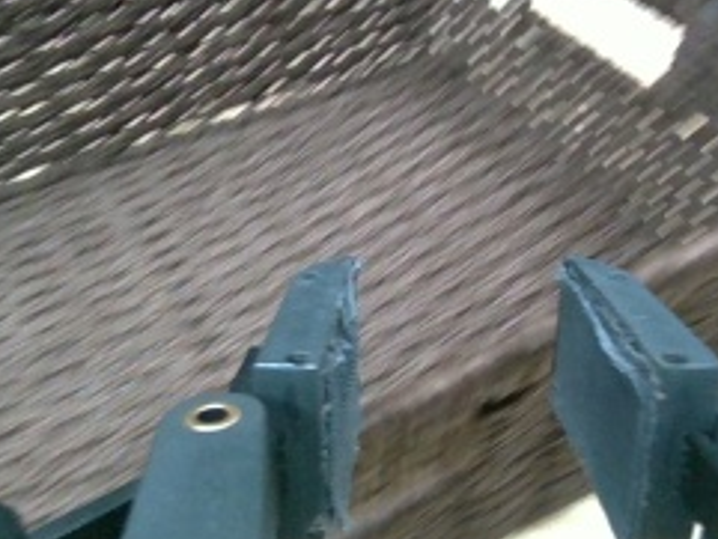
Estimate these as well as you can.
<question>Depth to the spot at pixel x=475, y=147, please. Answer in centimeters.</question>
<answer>32.1 centimeters.</answer>
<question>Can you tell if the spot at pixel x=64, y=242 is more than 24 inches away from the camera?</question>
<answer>No.</answer>
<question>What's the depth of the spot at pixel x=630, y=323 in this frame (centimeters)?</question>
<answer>8.1 centimeters.</answer>
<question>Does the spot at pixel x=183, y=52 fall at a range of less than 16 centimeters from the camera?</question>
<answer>No.</answer>
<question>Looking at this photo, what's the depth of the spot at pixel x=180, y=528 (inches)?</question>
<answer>2.2 inches.</answer>
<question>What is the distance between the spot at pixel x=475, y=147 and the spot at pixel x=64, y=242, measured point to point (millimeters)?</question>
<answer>197 millimeters.</answer>
